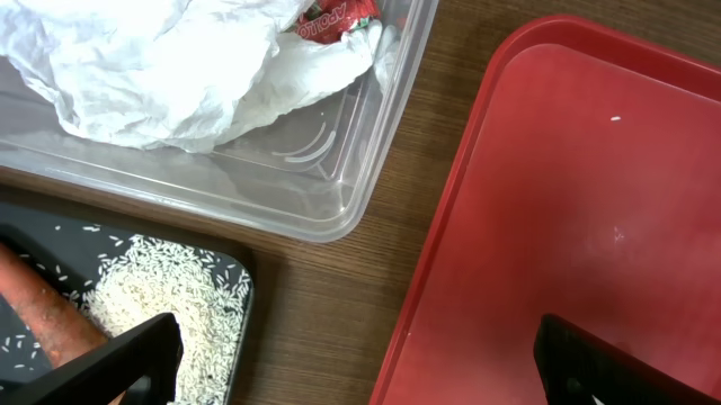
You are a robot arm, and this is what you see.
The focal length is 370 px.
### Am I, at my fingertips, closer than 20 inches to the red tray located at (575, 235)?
yes

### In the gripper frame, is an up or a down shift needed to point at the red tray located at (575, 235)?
down

